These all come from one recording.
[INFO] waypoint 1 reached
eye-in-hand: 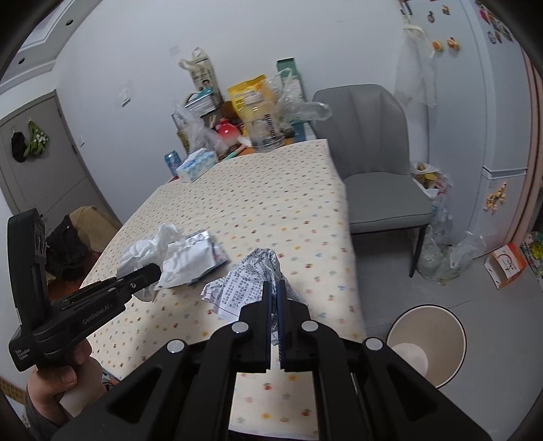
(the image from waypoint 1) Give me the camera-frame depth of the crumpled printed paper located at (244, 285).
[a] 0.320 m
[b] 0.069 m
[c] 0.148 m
[c]
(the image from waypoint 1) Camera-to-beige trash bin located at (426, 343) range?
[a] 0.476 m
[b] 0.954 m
[a]
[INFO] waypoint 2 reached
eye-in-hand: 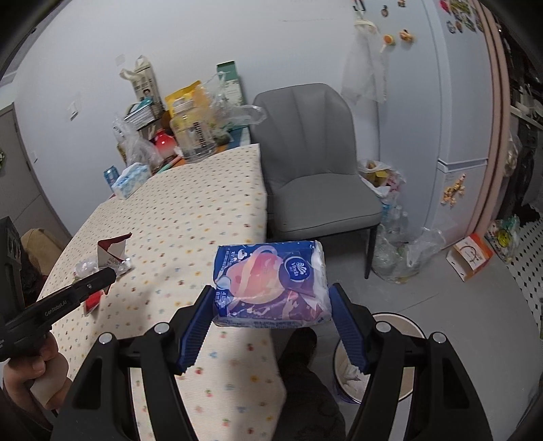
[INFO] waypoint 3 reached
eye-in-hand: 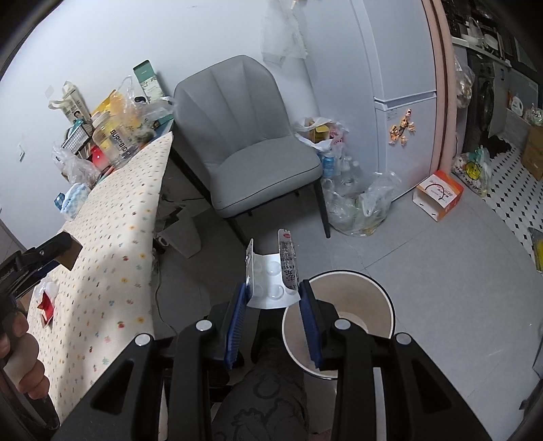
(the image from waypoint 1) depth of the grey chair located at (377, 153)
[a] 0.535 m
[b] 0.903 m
[b]
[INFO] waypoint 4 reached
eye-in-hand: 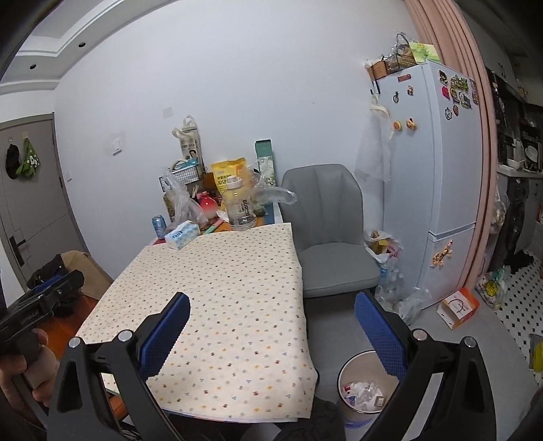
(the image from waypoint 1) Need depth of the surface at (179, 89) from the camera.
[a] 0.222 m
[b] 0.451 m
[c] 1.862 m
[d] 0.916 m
[d]
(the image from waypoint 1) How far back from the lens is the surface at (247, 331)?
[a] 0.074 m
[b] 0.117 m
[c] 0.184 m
[a]
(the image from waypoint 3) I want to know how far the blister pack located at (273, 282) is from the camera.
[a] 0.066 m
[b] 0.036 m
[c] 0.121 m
[c]
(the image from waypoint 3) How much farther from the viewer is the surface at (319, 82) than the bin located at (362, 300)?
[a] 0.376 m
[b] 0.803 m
[a]
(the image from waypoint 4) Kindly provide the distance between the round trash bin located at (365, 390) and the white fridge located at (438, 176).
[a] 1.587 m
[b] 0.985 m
[b]
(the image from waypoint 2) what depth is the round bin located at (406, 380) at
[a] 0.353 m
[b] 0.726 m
[a]
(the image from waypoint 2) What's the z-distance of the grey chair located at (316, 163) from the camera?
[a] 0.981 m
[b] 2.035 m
[a]
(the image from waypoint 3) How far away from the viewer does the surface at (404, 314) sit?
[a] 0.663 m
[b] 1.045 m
[a]
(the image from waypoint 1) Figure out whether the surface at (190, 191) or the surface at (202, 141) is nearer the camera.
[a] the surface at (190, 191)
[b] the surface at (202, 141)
[a]
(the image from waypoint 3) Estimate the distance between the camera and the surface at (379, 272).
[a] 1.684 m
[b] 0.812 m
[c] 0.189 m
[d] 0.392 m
[b]
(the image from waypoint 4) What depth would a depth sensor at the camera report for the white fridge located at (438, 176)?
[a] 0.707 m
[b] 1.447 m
[a]
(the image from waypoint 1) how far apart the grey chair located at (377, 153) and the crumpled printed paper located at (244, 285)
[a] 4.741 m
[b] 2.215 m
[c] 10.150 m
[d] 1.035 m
[d]
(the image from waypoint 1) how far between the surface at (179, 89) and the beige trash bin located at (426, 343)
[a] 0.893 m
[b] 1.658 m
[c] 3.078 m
[b]
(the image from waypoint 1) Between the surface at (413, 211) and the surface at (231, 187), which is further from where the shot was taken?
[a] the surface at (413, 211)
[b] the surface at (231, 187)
[a]
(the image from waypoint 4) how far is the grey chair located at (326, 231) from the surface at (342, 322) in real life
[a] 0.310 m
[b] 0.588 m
[b]
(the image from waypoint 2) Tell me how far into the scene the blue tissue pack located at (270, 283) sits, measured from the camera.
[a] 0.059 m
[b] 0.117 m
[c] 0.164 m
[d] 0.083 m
[b]
